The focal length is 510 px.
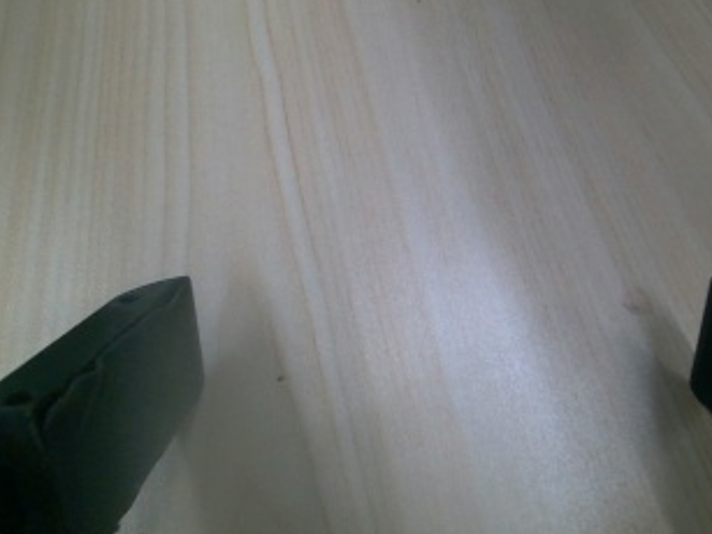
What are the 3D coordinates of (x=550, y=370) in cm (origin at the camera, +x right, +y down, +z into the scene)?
(3.8, 2.0, 9.4)

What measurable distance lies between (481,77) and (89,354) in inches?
4.38

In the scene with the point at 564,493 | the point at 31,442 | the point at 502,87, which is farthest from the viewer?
the point at 502,87

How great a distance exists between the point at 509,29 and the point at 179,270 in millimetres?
108

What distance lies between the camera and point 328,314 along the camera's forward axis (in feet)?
0.34

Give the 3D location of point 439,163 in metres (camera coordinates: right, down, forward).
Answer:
(0.020, -0.024, 0.118)

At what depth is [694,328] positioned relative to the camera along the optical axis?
9.5cm

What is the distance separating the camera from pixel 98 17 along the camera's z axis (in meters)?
0.15

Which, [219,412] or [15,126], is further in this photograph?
[15,126]

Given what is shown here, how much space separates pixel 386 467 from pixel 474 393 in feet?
0.07

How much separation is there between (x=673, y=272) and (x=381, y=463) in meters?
0.07

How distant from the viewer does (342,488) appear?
88 millimetres

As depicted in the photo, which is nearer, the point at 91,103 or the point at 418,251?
the point at 418,251

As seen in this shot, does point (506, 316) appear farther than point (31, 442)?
Yes

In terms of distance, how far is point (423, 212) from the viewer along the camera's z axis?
112mm

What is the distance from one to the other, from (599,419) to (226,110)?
0.11 meters

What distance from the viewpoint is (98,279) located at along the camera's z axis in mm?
111

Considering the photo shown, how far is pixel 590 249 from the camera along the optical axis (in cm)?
10.5

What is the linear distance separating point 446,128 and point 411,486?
8.1 cm

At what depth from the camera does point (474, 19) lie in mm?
140

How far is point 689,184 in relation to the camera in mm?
110

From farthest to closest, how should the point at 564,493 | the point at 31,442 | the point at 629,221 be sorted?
the point at 629,221
the point at 564,493
the point at 31,442

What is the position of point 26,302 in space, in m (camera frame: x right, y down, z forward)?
(-0.068, 0.007, 0.110)
